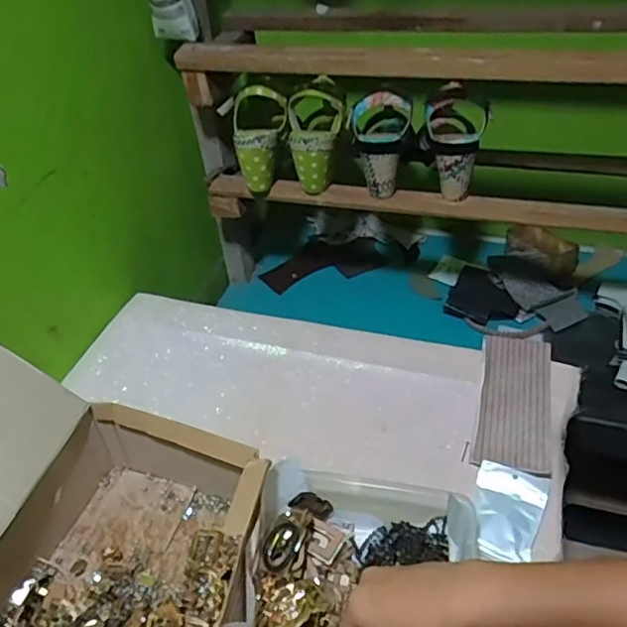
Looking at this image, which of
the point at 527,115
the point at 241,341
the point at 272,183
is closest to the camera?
the point at 241,341

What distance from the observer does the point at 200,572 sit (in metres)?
0.545

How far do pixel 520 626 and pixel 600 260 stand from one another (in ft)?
3.050

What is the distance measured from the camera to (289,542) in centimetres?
53.0

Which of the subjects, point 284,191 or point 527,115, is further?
point 527,115

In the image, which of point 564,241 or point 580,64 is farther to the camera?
point 564,241

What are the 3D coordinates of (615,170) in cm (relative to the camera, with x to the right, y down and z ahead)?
(45.9, -21.8, 88.8)

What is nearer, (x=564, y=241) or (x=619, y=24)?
(x=619, y=24)

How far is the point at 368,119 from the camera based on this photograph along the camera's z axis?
3.047ft

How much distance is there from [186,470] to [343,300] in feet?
1.794

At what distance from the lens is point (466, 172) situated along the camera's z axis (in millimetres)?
773

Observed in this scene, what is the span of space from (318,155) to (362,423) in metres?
0.370

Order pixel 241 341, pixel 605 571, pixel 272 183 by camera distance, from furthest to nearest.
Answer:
pixel 272 183 > pixel 241 341 > pixel 605 571

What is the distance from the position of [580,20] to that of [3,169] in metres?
0.738

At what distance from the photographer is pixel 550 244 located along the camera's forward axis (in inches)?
43.87

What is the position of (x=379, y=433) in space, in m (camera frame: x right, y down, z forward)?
(0.076, 0.138, 0.674)

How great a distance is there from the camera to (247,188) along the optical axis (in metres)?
0.893

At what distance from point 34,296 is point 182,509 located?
1.026ft

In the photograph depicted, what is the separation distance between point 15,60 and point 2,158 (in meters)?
0.103

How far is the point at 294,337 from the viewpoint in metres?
0.775

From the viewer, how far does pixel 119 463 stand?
65.4 cm

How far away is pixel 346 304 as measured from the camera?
1.100 metres

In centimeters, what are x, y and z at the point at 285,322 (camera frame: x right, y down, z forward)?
(-3.9, 1.3, 79.8)
